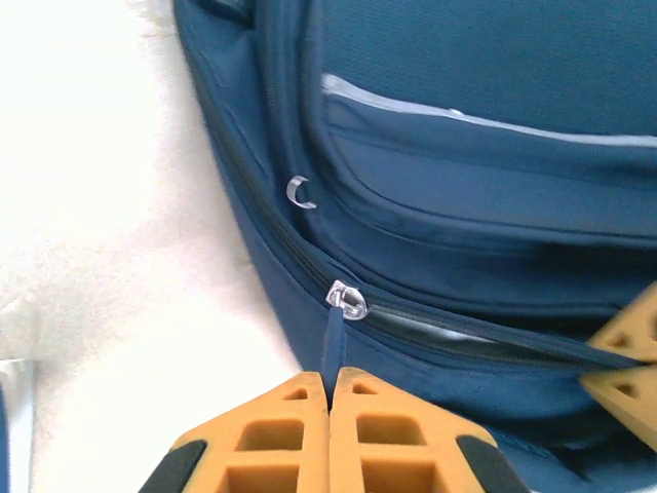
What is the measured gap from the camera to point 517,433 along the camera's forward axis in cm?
14.8

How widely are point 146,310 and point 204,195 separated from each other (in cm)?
6.1

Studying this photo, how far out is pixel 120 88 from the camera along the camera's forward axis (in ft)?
0.663

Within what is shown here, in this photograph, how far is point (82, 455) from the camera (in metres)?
0.161

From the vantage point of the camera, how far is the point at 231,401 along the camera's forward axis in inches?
7.02

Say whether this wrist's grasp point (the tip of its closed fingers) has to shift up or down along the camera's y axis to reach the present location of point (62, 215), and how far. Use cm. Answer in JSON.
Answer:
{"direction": "up", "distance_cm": 4.9}

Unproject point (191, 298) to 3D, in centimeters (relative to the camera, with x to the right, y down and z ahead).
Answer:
(-6.2, 2.4, 18.5)

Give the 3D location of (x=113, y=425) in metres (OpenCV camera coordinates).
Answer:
(-0.088, 0.074, 0.166)

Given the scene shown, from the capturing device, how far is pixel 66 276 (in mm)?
176

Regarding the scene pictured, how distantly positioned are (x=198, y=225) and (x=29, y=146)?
85mm

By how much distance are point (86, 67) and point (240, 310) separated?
0.145 m

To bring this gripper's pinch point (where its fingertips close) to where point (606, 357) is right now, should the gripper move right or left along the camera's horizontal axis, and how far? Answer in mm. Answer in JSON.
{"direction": "right", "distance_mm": 83}

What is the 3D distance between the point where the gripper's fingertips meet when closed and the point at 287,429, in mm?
23

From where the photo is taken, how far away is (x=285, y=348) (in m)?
0.189

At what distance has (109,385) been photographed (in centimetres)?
16.9

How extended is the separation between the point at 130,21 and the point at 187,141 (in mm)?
76

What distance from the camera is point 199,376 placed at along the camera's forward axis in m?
0.178

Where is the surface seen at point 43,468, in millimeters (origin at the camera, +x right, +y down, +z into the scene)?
(-111, 87, 157)

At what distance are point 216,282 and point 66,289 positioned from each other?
0.209ft

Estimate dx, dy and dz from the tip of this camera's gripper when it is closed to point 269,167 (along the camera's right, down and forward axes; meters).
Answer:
(-0.023, -0.065, 0.062)

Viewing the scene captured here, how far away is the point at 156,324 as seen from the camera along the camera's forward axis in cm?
17.9
